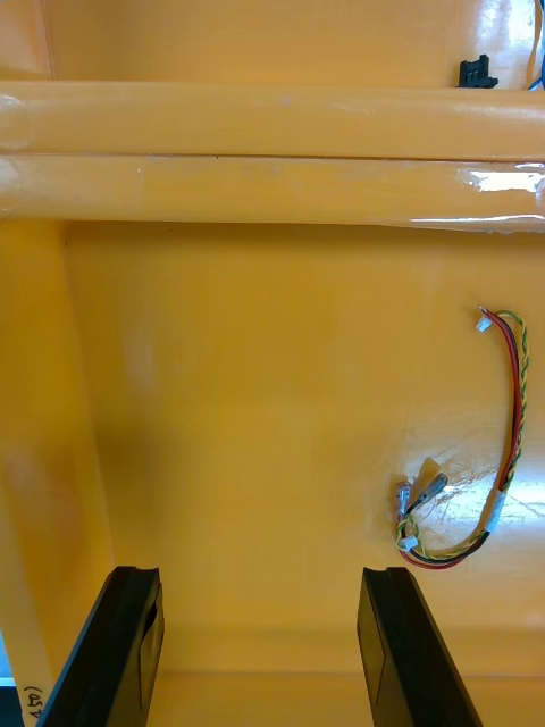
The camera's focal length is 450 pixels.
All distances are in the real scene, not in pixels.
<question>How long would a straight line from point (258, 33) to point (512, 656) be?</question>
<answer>34.7 cm</answer>
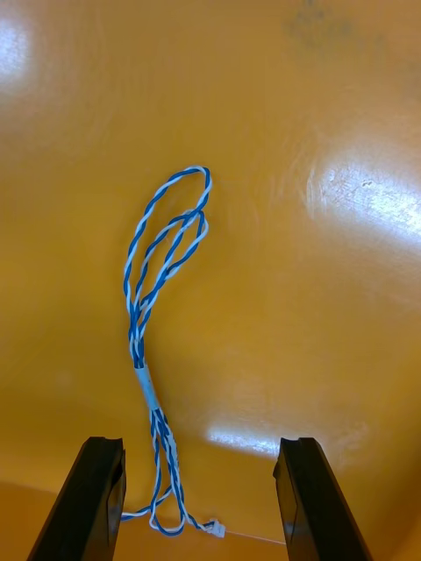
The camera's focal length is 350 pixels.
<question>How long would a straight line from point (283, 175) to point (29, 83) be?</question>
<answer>8.6 cm</answer>
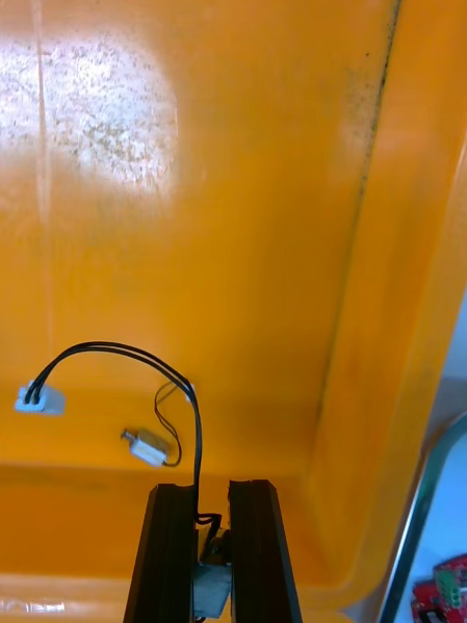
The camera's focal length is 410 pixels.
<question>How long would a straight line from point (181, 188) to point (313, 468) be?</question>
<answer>17.9 cm</answer>
